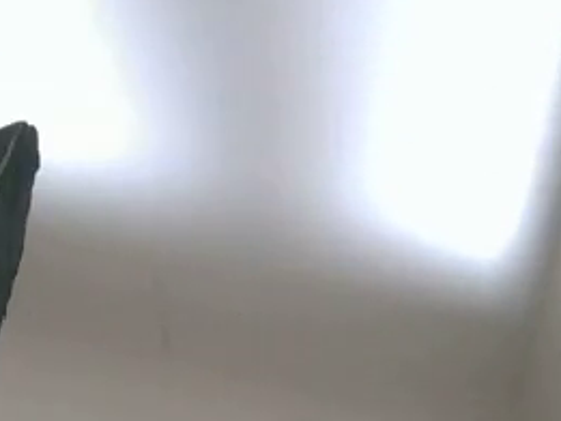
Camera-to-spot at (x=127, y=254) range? Approximately 36.4 cm.
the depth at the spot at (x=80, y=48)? Approximately 32.9 cm.
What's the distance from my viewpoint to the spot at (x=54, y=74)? Approximately 33.3 cm.
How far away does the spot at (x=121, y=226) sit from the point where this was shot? Approximately 35.8 cm.
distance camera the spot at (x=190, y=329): Approximately 38.0 cm.
